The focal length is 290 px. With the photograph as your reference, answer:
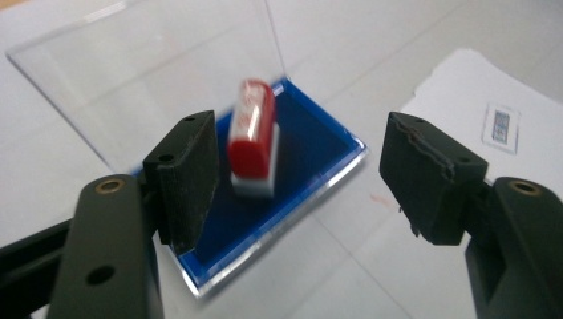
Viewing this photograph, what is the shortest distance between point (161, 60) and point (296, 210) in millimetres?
182

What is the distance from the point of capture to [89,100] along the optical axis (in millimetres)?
229

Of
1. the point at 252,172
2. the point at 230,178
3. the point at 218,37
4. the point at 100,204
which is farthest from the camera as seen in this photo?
the point at 218,37

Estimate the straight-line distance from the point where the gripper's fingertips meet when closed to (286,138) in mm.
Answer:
88

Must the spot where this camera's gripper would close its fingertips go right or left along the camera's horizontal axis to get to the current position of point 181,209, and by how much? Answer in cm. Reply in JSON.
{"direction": "left", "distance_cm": 3.2}

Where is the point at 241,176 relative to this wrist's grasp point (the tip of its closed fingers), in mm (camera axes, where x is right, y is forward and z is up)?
(-27, 53, -14)

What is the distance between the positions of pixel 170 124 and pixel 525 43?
0.325m

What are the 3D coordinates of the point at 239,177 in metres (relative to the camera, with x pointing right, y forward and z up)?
(-0.023, 0.161, -0.010)

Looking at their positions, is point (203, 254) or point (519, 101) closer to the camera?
point (203, 254)

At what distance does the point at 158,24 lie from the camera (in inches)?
10.88

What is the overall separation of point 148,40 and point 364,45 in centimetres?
19.9

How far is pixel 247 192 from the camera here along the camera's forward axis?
0.562ft

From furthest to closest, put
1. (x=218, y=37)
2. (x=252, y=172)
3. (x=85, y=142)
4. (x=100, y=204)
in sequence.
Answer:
(x=218, y=37)
(x=85, y=142)
(x=252, y=172)
(x=100, y=204)

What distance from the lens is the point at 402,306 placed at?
0.157 meters

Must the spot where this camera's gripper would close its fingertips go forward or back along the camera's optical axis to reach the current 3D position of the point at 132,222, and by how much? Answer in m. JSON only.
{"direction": "back", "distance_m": 0.045}

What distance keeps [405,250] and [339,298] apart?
5.0 cm

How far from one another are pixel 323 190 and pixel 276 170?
32mm

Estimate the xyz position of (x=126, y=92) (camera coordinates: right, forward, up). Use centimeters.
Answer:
(-12.6, 23.3, 5.5)

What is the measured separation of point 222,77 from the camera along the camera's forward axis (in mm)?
242

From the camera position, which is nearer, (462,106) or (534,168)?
(534,168)

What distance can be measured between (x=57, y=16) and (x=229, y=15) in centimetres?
16.8

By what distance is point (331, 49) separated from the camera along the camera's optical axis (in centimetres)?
26.0

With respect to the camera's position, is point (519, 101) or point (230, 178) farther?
point (519, 101)

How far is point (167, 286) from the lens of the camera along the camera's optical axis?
161mm

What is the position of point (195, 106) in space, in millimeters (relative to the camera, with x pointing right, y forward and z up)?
(-67, 227, 41)

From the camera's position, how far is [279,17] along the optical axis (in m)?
0.283

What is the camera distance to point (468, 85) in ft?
0.777
